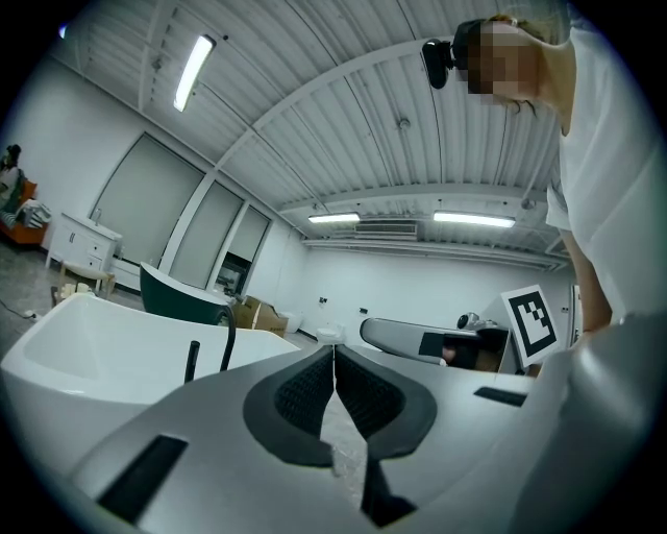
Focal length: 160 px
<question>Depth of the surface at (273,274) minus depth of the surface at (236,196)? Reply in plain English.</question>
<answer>How much farther the surface at (273,274) is than the surface at (236,196) from the camera: 0.96m.</answer>
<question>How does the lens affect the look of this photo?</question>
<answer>It's a wide fisheye view, with curved lines and dark, rounded corners.</answer>
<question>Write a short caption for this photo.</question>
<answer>Gripper's view of a room with bathtubs</answer>
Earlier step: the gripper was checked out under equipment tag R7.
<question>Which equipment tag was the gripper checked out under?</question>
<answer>It was checked out under tag R7.</answer>
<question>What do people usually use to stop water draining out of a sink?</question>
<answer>A plug or stopper</answer>
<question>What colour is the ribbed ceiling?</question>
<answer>The ceiling is white or pale grey.</answer>
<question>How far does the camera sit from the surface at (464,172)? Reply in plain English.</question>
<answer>From the viewpoint of this photo, the surface at (464,172) is 1.46m away.</answer>
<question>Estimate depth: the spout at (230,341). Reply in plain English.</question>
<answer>Measured from the camera, the spout at (230,341) is 0.43m away.</answer>
